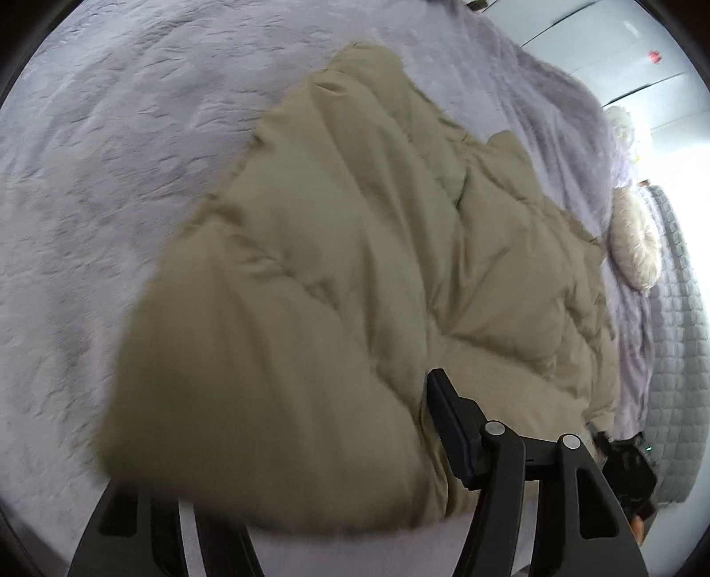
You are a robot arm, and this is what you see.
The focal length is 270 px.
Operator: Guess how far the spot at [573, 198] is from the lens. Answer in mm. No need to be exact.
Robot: Roughly 461 mm.
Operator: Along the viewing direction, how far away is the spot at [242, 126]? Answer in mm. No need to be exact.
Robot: Roughly 151 mm.
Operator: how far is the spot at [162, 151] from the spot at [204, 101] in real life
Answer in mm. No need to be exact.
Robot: Roughly 55 mm.
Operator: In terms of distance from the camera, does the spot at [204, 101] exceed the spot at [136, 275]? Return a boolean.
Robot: True
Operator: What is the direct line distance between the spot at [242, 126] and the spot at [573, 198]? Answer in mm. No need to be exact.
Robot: Roughly 676 mm.
